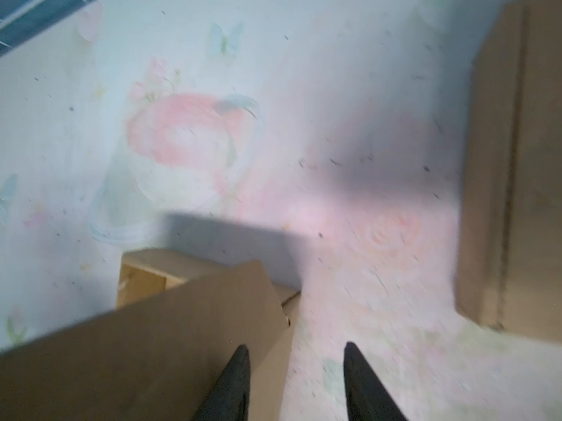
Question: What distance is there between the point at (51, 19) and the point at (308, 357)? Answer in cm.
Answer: Approximately 55.4 cm.

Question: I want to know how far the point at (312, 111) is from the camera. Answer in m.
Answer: Close to 0.215 m.

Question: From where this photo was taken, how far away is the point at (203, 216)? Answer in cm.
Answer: Depth: 25.8 cm.

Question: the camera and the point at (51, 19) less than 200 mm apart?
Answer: no

